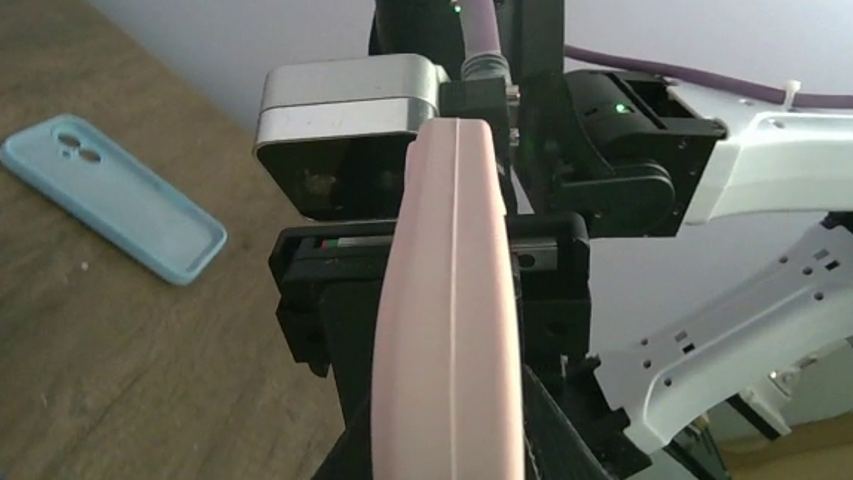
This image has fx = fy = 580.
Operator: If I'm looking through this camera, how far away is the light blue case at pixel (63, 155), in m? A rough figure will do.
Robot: The camera is 0.42 m from the light blue case at pixel (63, 155).
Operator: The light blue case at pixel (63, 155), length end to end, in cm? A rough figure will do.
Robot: It comes to about 15 cm.
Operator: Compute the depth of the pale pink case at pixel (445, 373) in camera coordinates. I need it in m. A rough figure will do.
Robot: It's about 0.07 m away.
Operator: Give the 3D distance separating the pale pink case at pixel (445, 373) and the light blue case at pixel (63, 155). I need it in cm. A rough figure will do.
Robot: Around 45 cm.
